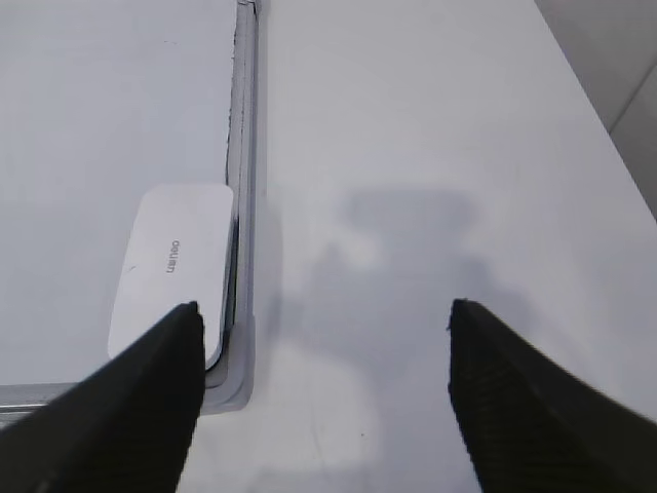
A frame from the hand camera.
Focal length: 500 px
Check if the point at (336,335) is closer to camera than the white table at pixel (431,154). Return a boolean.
True
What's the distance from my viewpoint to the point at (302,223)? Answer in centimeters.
The point at (302,223) sits about 37.6 centimeters away.
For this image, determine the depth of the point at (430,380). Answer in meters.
Maybe 0.311 meters.
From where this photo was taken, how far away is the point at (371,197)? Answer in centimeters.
Approximately 39.2 centimeters.
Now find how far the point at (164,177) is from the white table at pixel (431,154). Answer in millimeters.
My estimate is 215 millimeters.
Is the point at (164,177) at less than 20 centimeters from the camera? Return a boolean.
False
